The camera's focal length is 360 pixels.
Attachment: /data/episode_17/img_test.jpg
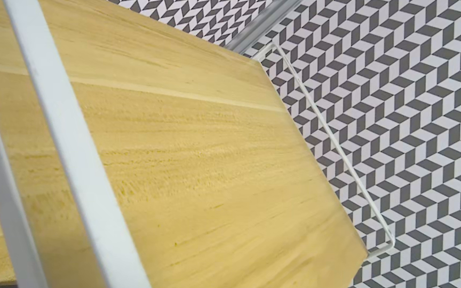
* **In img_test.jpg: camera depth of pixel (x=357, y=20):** 78 centimetres
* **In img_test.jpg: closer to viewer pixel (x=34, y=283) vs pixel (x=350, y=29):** pixel (x=34, y=283)
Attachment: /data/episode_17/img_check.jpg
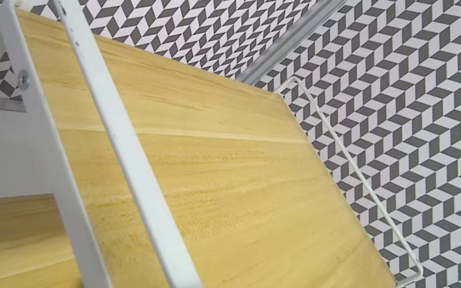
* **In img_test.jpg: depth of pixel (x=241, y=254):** 17 centimetres
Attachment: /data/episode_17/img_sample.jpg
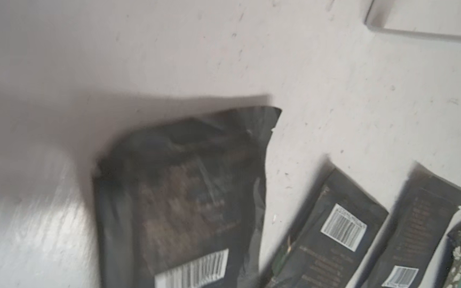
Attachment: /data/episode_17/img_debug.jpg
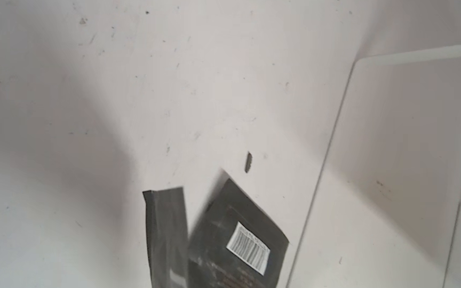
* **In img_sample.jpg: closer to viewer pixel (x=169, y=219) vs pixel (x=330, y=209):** pixel (x=169, y=219)
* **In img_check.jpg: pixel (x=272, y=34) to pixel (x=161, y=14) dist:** 33 centimetres
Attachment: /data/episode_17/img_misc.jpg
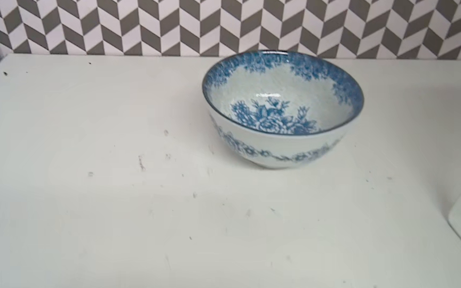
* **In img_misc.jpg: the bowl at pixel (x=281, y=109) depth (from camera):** 34 centimetres
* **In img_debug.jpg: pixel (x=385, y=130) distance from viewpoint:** 36 centimetres
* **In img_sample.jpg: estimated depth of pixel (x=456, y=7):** 21 centimetres
